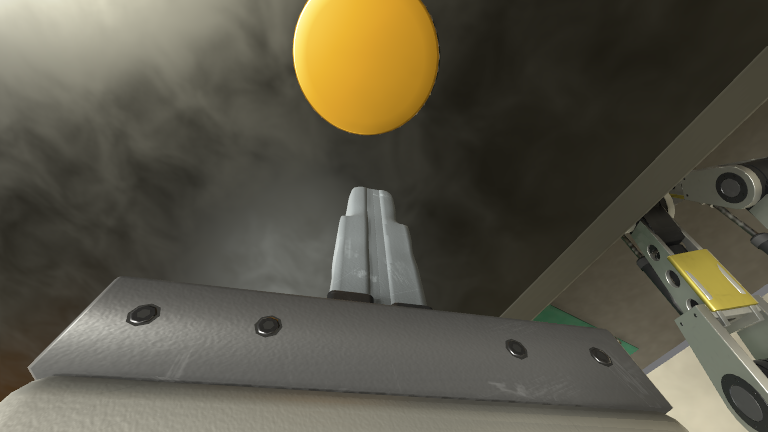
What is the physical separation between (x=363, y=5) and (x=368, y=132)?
0.05 metres

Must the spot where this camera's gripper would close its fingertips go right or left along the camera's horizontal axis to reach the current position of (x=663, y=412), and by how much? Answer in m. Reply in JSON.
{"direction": "right", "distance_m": 0.063}

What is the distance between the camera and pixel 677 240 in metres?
0.63

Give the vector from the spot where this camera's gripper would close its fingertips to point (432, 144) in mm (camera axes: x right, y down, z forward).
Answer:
(52, -60, 126)

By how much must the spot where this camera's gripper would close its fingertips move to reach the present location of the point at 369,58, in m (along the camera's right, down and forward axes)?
(0.002, -0.058, -0.030)

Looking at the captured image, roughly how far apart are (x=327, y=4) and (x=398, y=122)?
2.01 inches

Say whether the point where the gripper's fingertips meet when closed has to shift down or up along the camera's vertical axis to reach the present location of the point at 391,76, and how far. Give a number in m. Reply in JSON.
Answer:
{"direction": "up", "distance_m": 0.052}

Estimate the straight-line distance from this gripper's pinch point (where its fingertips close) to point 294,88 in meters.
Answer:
0.17

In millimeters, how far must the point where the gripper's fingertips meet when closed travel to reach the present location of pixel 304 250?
205

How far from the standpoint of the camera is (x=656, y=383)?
5.177 ft

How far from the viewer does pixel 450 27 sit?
0.24 m

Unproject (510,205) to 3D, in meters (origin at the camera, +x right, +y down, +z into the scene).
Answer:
(0.125, -0.010, 0.302)

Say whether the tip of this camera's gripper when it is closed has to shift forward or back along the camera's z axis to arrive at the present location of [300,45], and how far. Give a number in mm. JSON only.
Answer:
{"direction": "back", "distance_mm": 31}

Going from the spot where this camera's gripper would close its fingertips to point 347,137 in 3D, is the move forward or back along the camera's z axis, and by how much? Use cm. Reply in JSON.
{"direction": "forward", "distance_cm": 12.6}

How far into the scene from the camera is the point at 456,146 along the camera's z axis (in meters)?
0.28

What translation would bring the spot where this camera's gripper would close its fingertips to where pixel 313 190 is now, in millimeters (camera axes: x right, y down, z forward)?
(-62, -20, 151)

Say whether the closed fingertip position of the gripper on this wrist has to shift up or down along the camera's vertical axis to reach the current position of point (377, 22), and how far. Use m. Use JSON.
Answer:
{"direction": "up", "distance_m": 0.069}

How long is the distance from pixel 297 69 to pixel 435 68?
0.185 ft

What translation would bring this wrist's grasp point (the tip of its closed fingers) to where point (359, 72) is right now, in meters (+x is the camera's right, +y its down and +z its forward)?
(-0.002, -0.054, -0.027)

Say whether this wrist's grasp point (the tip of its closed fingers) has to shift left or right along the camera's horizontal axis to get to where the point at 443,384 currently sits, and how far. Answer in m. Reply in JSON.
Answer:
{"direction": "right", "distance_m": 0.018}
